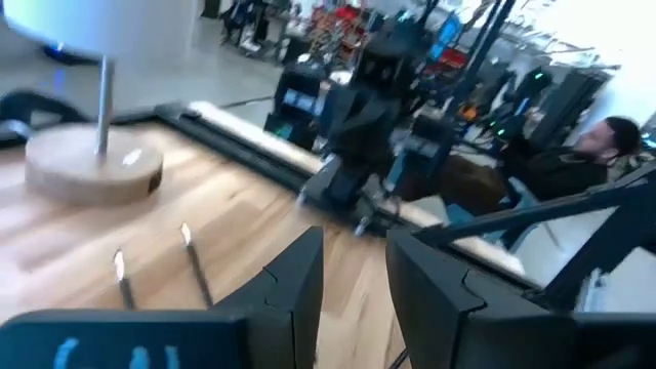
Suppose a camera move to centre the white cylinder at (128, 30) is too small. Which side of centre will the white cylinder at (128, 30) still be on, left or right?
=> left
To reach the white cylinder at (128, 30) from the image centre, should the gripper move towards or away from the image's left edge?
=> towards
